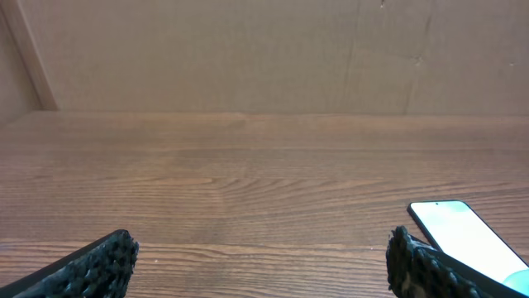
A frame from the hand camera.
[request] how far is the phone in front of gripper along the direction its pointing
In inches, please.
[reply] 6.3 inches
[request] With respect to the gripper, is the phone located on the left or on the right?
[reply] right
